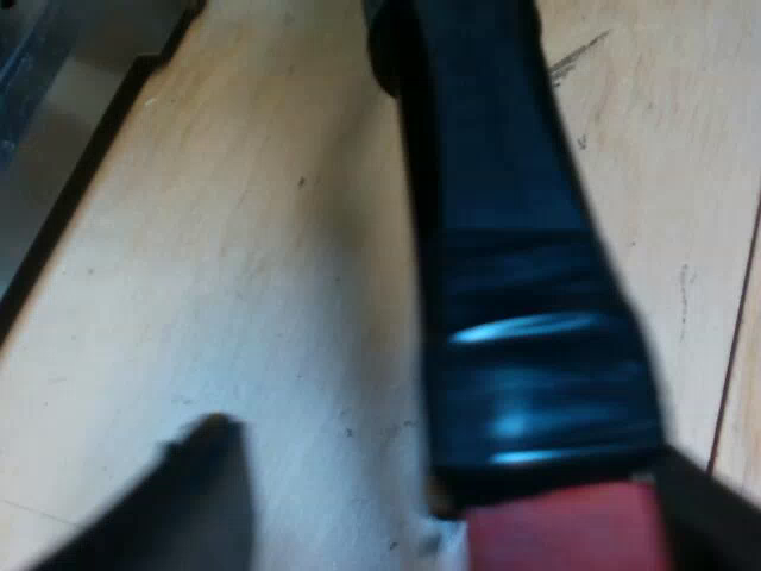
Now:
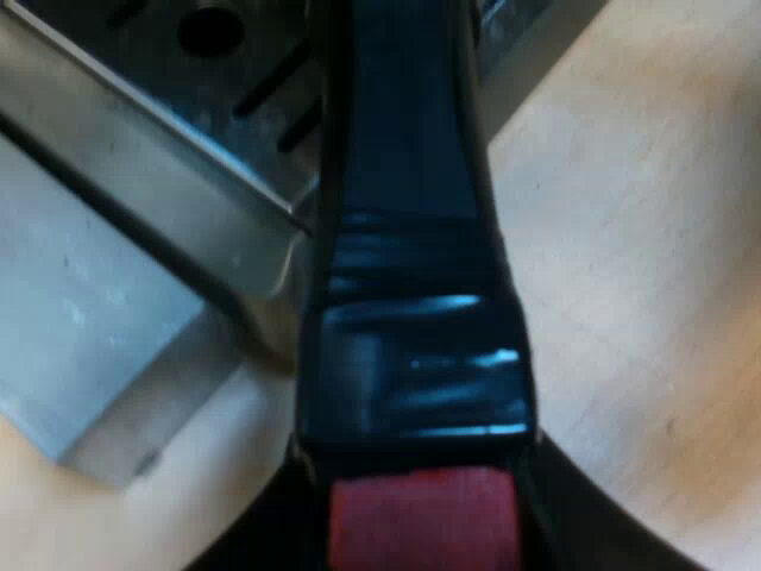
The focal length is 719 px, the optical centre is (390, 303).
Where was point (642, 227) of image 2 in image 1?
[147, 412]
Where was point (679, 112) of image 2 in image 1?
[170, 282]
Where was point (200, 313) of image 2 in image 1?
out of view
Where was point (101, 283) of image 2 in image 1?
out of view
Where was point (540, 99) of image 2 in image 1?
[36, 310]
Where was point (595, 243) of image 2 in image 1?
[104, 444]
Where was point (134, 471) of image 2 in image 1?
out of view
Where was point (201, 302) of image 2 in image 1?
out of view
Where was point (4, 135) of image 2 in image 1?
out of view
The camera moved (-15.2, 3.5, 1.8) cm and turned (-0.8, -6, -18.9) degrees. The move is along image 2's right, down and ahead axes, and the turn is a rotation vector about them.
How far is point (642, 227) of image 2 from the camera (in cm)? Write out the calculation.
In image 1: (147, 412)
Lens distortion: small
With the camera's turn undone = (147, 412) rotated by (0.8, 6, 18.9) degrees = (208, 329)
Disparity in x = 208 - 642 = -434 px
Pixels from centre = 208 - 390 = -182 px
Depth = (focal length * move right - pixels from centre * move ahead) / disparity = (719 * (-15.2) - (-182) * 1.8) / (-434) = (-10928.8 - (-327.6)) / (-434) = -10601.2 / (-434) = 24.4 cm
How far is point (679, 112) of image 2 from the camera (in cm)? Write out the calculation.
In image 1: (170, 282)
Lens distortion: small
With the camera's turn undone = (170, 282) rotated by (0.8, 6, 18.9) degrees = (268, 216)
Disparity in x = 268 - 679 = -411 px
Pixels from centre = 268 - 390 = -122 px
Depth = (focal length * move right - pixels from centre * move ahead) / disparity = (719 * (-15.2) - (-122) * 1.8) / (-411) = (-10928.8 - (-219.6)) / (-411) = -10709.2 / (-411) = 26.1 cm
